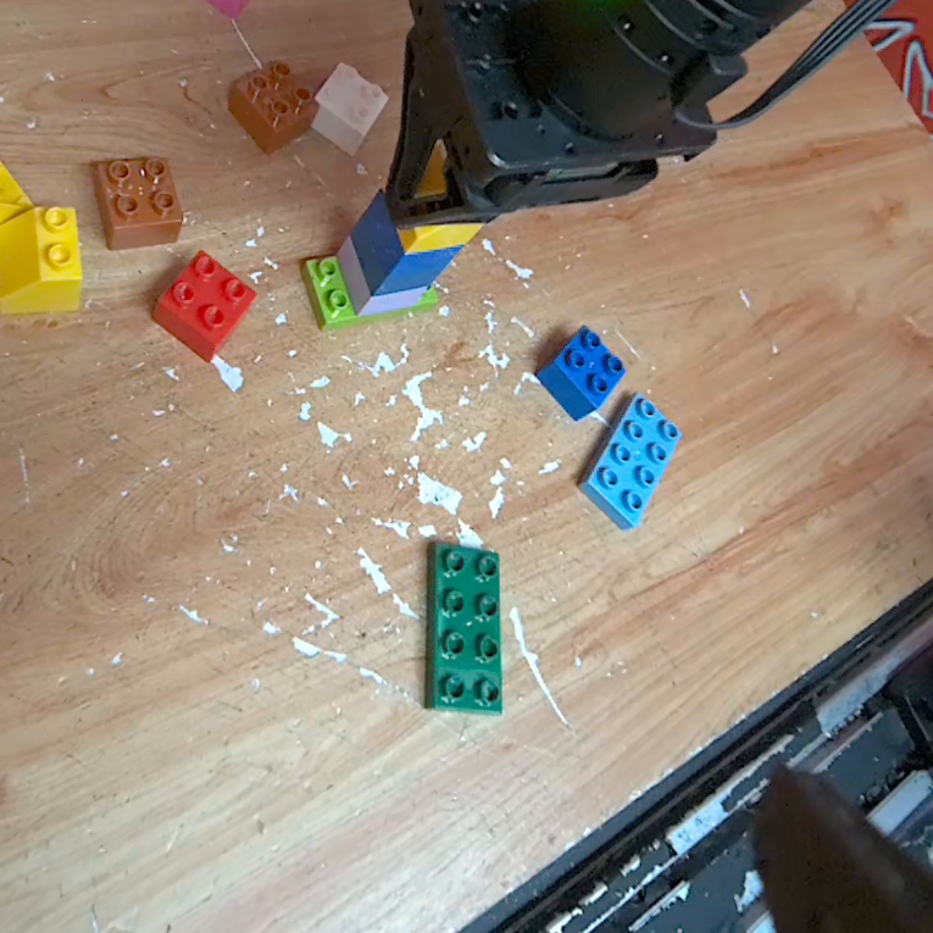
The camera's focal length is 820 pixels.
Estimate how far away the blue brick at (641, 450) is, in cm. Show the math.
Real size ≈ 5.9 cm
Edges: (605, 511), (663, 416)
Apparent size = √((663 - 605)² + (511 - 416)²) = 111 px
Distance = focal length · real size / apparent size = 820 · 5.9 / 111 = 43.6 cm
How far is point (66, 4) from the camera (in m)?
0.41
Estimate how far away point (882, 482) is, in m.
0.49
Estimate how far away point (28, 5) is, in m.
0.40
